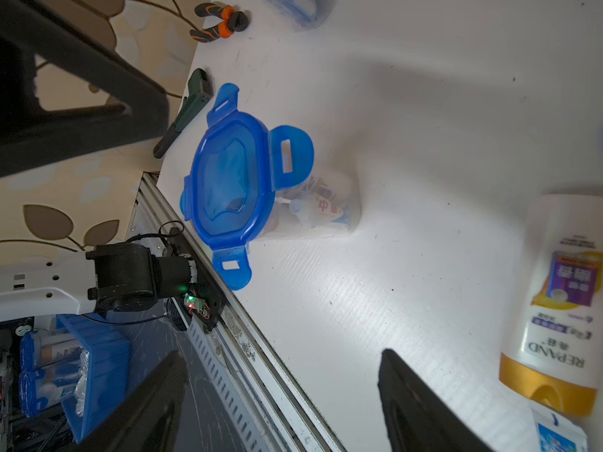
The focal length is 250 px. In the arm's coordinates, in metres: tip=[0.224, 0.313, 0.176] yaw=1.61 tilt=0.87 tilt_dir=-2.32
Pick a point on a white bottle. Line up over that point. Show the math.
White bottle: pixel (551, 360)
Going straight down, the gripper lands at: (402, 300)
Gap right in the image: about 0.085 m
Gap up in the image: about -0.018 m
Image right, in the arm's axes = (cos(yaw), sin(yaw)) = (cos(1.61), sin(1.61)) = (-0.039, 0.999)
Image up, in the arm's axes = (-sin(yaw), cos(yaw)) = (-0.999, -0.039)
Move = gap right * image right + gap up * image up = 0.085 * (-0.039, 0.999) + (-0.018) * (-0.999, -0.039) = (0.015, 0.086) m
New position = tip + move = (0.224, 0.313) + (0.015, 0.086) = (0.239, 0.399) m
Distance to move = sqrt(0.015^2 + 0.086^2) = 0.087 m
Lined up already (within 0.02 m)? 0.087 >= 0.02, so no
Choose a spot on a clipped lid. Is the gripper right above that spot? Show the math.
Clipped lid: pixel (242, 167)
Going straight down, the gripper lands at: (402, 300)
Gap right in the image: about -0.052 m
Gap up in the image: about 0.088 m
Image right, in the arm's axes = (cos(yaw), sin(yaw)) = (cos(1.61), sin(1.61)) = (-0.039, 0.999)
Image up, in the arm's axes = (-sin(yaw), cos(yaw)) = (-0.999, -0.039)
Move = gap right * image right + gap up * image up = -0.052 * (-0.039, 0.999) + 0.088 * (-0.999, -0.039) = (-0.086, -0.055) m
New position = tip + move = (0.224, 0.313) + (-0.086, -0.055) = (0.138, 0.258) m
Distance to move = sqrt((-0.086)^2 + (-0.055)^2) = 0.102 m
Lined up (within 0.02 m)? 0.102 >= 0.02, so no
